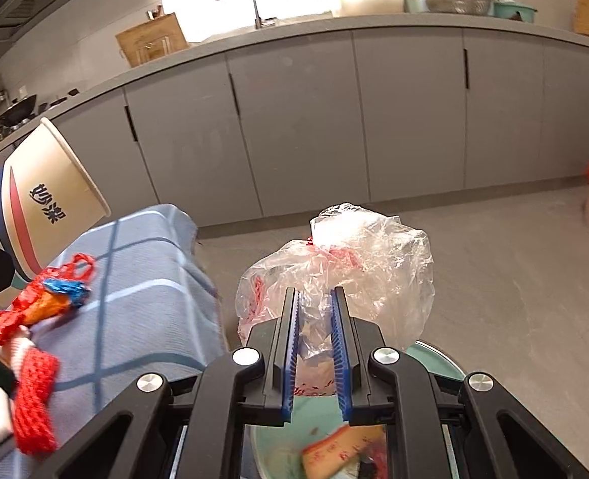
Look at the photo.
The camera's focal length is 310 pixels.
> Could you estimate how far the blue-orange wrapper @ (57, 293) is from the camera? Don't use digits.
twenty-six centimetres
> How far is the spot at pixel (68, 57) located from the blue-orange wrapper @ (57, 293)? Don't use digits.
one hundred ninety-four centimetres
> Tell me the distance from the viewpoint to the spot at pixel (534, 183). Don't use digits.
one hundred nine centimetres
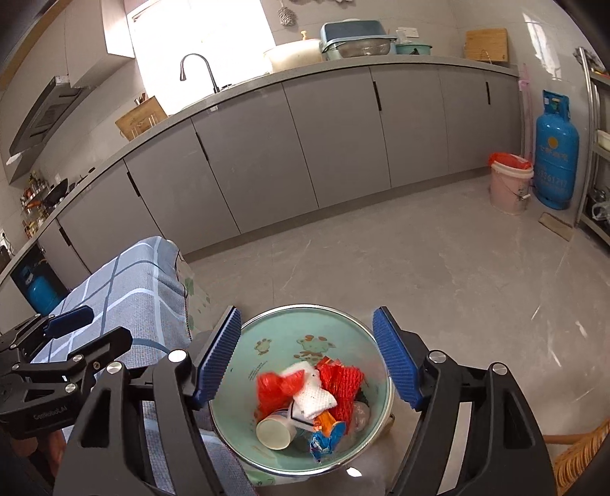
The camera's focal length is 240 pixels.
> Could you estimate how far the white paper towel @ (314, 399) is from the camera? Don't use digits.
twenty-six centimetres
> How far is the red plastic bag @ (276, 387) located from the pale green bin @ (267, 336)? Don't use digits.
eight centimetres
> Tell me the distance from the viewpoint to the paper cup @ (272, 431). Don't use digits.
twenty-five centimetres
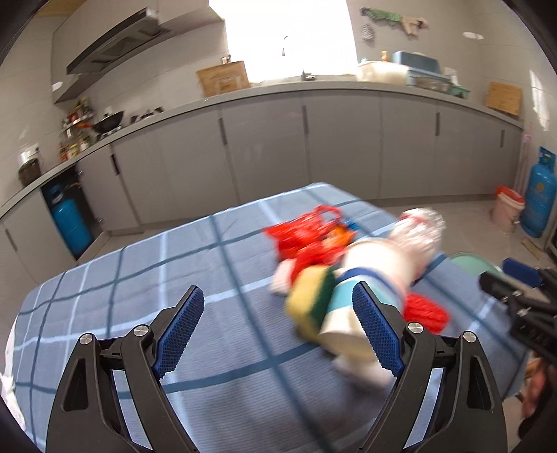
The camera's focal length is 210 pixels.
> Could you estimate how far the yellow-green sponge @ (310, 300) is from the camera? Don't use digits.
sixteen centimetres
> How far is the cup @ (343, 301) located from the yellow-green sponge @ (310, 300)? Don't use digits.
three centimetres
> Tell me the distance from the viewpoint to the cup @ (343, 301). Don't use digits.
fourteen centimetres
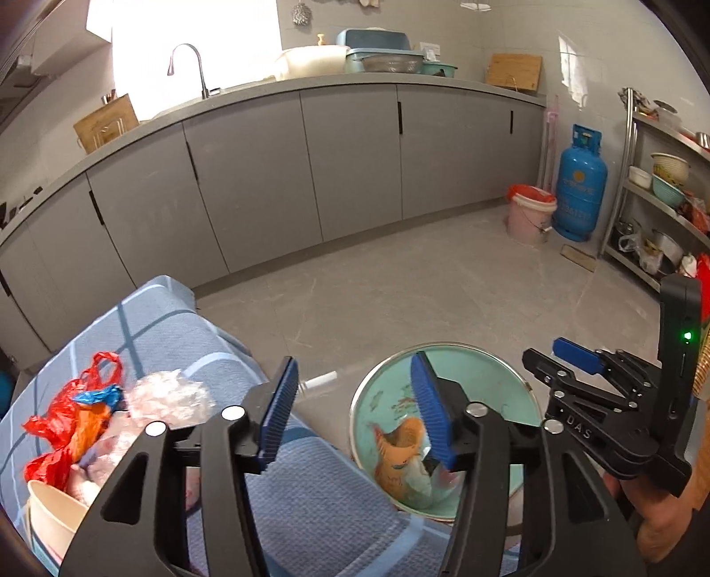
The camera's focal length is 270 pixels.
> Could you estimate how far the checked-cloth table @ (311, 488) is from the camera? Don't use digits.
thirteen centimetres
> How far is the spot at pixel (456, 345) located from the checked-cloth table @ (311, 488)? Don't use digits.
twenty-five centimetres
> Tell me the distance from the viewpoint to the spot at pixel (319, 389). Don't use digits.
seventy-four centimetres
